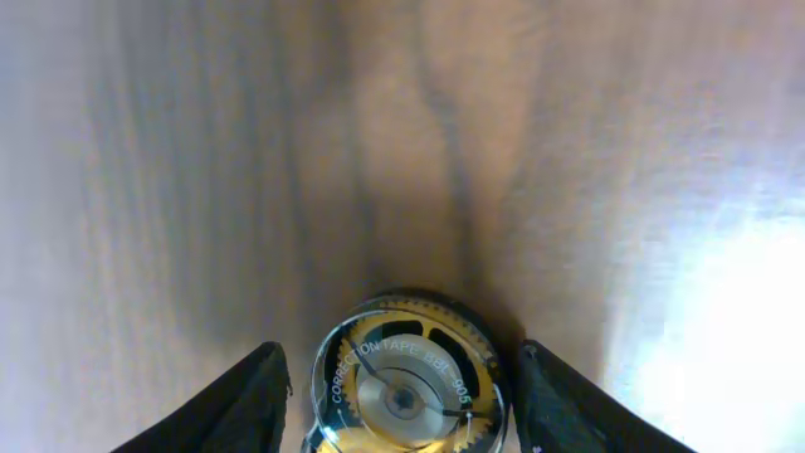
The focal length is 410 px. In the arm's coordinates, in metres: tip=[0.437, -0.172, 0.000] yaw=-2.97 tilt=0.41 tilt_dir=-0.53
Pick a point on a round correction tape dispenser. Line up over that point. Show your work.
Round correction tape dispenser: pixel (409, 376)
Where the gripper would land: (397, 374)
Error right in the image ≈ 0.005 m
Error up in the image ≈ 0.003 m
Image right, in the arm's axes = (cos(yaw), sin(yaw)) = (cos(-2.97), sin(-2.97)) = (-0.985, -0.171)
Image up, in the arm's axes = (-sin(yaw), cos(yaw)) = (0.171, -0.985)
Move = error right · image right + error up · image up = 0.005 · (-0.985, -0.171) + 0.003 · (0.171, -0.985) = (-0.004, -0.004) m
Target = tip + move = (0.437, -0.172) + (-0.004, -0.004) = (0.433, -0.176) m
Distance to move = √((-0.004)² + (-0.004)²) = 0.006 m
Already lined up (within 0.02 m)? 0.006 < 0.02, so yes
